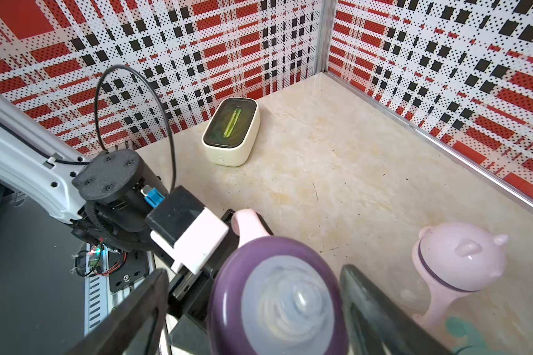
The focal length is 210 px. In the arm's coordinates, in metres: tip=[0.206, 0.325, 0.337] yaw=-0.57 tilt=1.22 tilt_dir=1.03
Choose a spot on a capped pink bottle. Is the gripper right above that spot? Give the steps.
Capped pink bottle: pixel (461, 260)
Where the gripper would land: (252, 285)
Error right in the image ≈ 0.215 m
Error up in the image ≈ 0.059 m
Image right, in the arm's axes = (cos(yaw), sin(yaw)) = (cos(-0.57), sin(-0.57)) = (0.842, -0.540)
Image up, in the arm's axes = (-sin(yaw), cos(yaw)) = (0.540, 0.842)
Move = error right × image right + error up × image up = 0.215 × (0.842, -0.540) + 0.059 × (0.540, 0.842) = (0.213, -0.066) m
Target = tip + move = (0.206, 0.325) + (0.213, -0.066) = (0.419, 0.259) m
Length of the move = √(0.213² + (-0.066)²) = 0.223 m
Lined up (within 0.02 m)? 0.223 ≥ 0.02, so no
